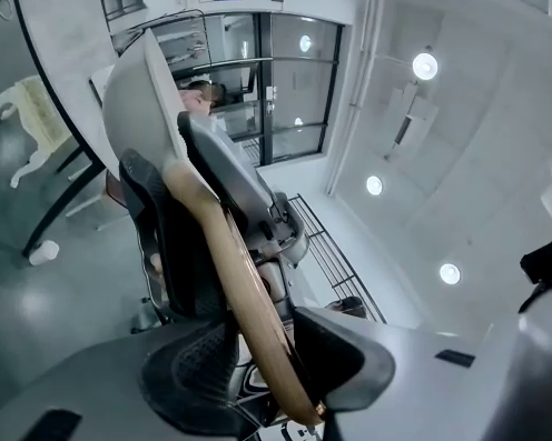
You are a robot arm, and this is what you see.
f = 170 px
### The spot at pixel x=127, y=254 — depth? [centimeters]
Approximately 111.7 cm.

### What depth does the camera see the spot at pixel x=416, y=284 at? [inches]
111.4 in.

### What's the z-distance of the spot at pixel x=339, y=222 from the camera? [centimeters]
The depth is 413.7 cm.

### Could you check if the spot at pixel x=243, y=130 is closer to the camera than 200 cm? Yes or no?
no

